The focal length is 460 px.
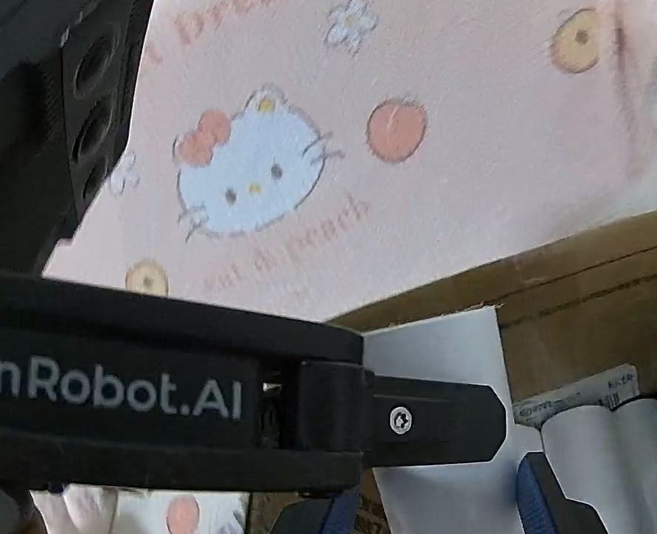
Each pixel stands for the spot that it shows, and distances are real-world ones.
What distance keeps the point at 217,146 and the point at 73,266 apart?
0.904 ft

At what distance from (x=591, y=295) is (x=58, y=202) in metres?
0.21

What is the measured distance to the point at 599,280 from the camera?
0.582 ft

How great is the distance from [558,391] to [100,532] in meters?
0.56

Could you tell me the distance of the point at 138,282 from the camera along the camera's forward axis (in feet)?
1.83

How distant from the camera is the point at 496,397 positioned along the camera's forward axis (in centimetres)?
9.9

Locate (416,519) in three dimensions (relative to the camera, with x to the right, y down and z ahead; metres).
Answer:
(0.021, 0.065, 0.102)

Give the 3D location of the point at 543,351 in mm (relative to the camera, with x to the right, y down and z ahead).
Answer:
(105, 40, 202)

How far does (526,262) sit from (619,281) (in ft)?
0.16

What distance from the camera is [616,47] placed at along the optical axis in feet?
1.04

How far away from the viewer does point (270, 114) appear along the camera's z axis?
1.529 feet

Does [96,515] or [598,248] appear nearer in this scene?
[598,248]

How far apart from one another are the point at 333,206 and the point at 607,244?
13.77 inches

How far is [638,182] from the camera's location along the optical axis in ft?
1.23

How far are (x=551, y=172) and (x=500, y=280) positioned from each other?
0.30m

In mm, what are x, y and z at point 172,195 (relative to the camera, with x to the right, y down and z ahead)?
(-185, -88, 512)

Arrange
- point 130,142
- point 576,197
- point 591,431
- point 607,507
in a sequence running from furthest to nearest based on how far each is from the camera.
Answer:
1. point 130,142
2. point 576,197
3. point 591,431
4. point 607,507

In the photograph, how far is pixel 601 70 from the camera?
35.8 cm

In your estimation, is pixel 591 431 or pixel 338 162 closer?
pixel 591 431

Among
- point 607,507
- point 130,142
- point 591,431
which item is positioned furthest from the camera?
point 130,142

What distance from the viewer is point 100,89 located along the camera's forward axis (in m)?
0.09

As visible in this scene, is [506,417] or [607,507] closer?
[506,417]

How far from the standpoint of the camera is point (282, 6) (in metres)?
0.41
